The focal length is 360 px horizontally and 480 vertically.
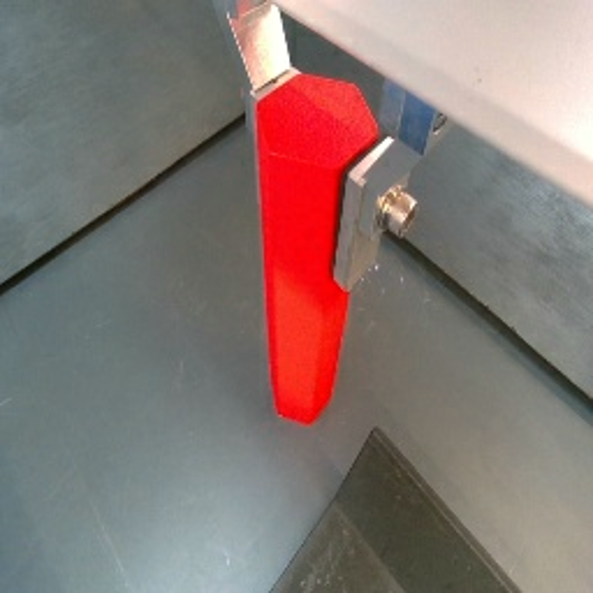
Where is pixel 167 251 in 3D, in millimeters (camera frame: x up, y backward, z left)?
(29, -291, 98)

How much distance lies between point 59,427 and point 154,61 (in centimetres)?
23.4

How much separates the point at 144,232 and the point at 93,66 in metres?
0.107

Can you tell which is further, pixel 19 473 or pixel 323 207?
pixel 19 473

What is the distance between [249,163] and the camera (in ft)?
1.116

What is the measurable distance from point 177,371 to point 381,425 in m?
0.136

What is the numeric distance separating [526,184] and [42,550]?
33.8 cm

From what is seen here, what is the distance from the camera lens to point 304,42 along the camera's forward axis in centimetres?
32.4

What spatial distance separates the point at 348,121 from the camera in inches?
4.79

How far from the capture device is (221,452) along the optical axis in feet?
0.721

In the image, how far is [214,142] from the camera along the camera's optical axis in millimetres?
355

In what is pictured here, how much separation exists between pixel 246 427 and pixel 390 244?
0.518 ft

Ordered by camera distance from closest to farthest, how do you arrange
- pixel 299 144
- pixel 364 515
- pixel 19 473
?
pixel 299 144, pixel 364 515, pixel 19 473

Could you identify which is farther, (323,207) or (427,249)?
(427,249)

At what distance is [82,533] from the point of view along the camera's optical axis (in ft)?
0.655

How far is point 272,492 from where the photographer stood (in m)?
0.209

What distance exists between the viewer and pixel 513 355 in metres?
0.248

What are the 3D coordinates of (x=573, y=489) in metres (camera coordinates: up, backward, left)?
(-0.083, -0.209, -0.165)

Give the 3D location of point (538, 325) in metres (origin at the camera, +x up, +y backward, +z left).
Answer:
(-0.013, -0.237, -0.164)

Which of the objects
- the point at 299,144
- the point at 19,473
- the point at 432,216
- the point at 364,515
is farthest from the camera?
the point at 432,216

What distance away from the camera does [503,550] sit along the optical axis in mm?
195

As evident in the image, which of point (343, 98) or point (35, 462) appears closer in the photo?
point (343, 98)

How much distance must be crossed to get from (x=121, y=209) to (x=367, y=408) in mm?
238
